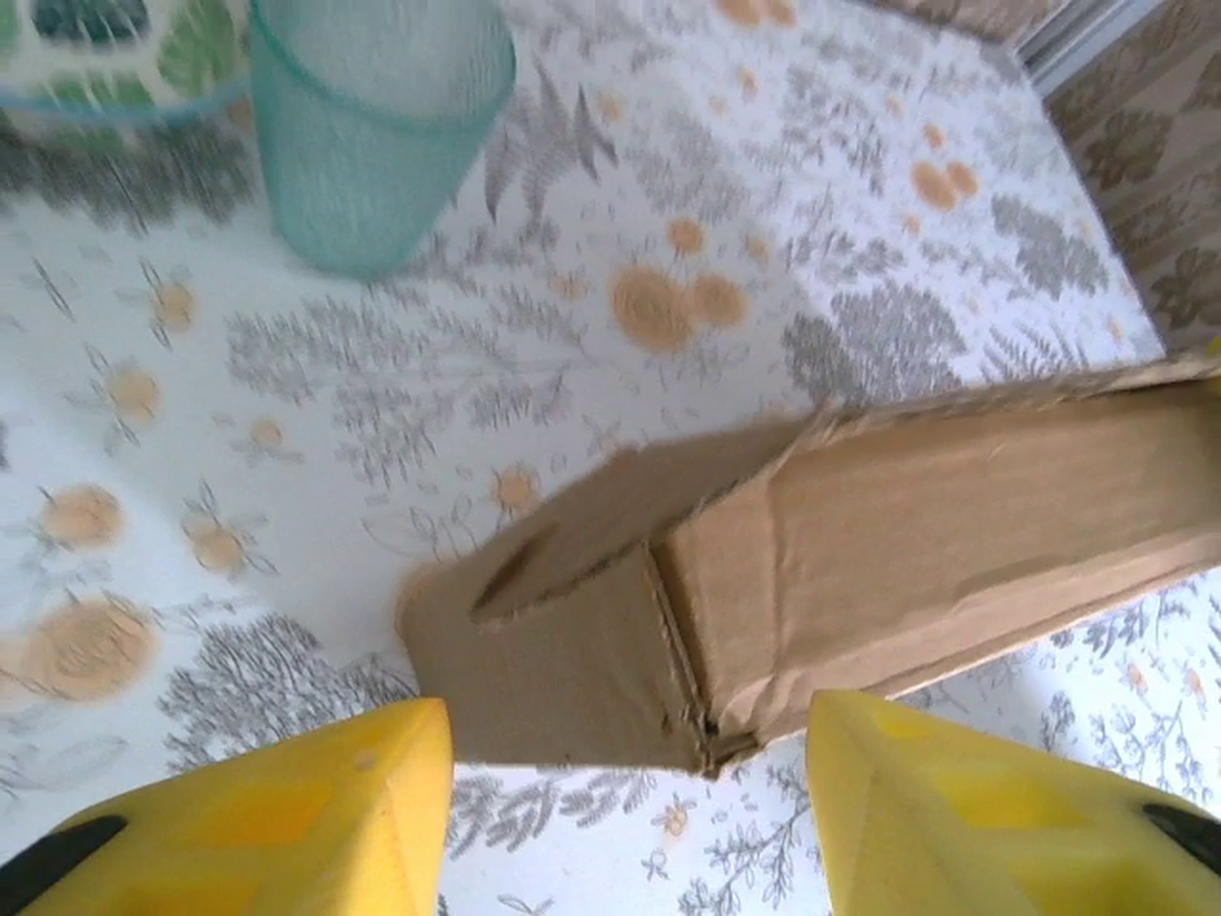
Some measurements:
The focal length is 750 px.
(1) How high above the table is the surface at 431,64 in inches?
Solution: 3.0
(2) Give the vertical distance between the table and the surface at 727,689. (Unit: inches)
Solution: 6.2
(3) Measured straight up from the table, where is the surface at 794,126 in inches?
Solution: 0.0
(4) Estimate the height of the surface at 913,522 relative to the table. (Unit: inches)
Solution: 6.4
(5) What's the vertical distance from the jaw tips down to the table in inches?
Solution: 6.8
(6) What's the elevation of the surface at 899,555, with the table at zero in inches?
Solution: 6.3
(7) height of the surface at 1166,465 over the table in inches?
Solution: 6.5
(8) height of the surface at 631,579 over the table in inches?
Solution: 6.0
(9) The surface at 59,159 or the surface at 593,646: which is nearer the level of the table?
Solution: surface at 59,159
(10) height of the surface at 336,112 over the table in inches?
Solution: 3.7
